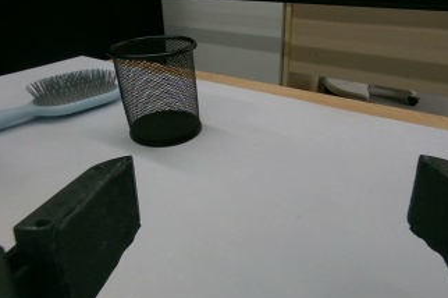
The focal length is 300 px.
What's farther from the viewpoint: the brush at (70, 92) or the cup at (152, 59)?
The brush
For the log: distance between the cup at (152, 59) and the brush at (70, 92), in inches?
8 in
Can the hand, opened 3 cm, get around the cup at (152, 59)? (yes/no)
No
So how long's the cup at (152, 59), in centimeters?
12 cm
